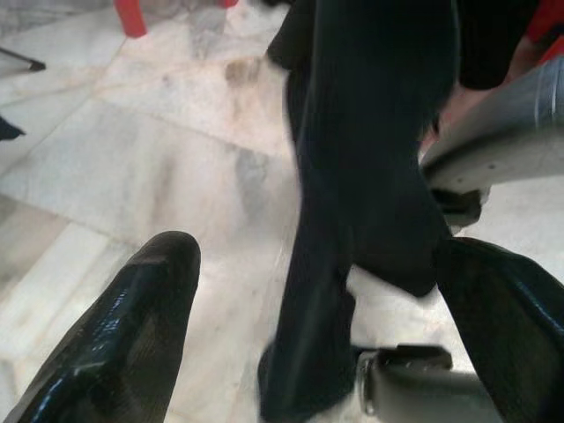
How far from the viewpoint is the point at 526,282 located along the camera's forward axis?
70mm

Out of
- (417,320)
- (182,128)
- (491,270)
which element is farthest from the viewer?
(182,128)

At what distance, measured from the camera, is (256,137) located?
0.869 metres

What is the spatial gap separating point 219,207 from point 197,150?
159 mm

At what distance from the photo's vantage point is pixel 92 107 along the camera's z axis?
2.959 feet

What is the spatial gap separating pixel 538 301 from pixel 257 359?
2.259ft

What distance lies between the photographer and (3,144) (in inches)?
34.53

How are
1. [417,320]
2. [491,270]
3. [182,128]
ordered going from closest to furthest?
1. [491,270]
2. [417,320]
3. [182,128]

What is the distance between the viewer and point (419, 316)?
2.322 feet

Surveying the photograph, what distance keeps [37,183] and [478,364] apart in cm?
99.2

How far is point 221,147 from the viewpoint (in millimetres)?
861

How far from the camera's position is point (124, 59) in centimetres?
94.7

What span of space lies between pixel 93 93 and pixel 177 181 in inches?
13.59

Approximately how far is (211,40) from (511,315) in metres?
1.045

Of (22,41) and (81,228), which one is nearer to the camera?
(81,228)

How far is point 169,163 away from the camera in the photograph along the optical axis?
84.8cm

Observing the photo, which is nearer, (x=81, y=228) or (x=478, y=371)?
(x=478, y=371)

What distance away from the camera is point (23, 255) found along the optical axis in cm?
78.0

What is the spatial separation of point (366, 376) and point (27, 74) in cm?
108.0

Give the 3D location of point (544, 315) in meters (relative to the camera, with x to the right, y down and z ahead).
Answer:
(0.045, 0.018, 0.063)

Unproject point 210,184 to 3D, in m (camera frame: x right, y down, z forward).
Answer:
(-0.174, -0.063, 0.829)

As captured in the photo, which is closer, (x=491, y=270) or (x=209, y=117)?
(x=491, y=270)

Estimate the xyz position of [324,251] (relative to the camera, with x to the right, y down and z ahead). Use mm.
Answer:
(14, 14, 129)
